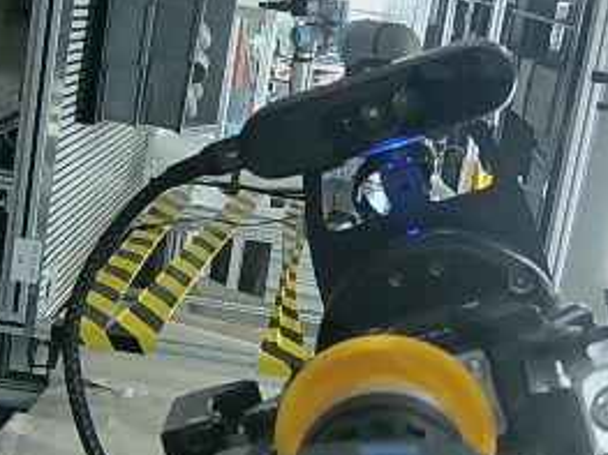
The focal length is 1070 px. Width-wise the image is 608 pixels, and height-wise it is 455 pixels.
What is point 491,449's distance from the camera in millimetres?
197

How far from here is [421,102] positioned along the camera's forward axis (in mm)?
301

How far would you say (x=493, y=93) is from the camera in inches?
11.75

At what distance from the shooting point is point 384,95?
301 mm

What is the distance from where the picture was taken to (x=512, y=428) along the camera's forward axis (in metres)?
0.25

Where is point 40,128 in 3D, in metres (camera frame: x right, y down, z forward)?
(-0.450, -0.170, 1.823)

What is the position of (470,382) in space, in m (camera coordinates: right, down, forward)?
(0.031, 0.029, 0.201)

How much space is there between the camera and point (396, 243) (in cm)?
29.2

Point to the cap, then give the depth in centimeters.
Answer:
[384, 359], 19.3 centimeters

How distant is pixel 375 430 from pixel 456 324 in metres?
0.09

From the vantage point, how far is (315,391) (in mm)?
191

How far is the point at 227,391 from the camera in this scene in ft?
0.91
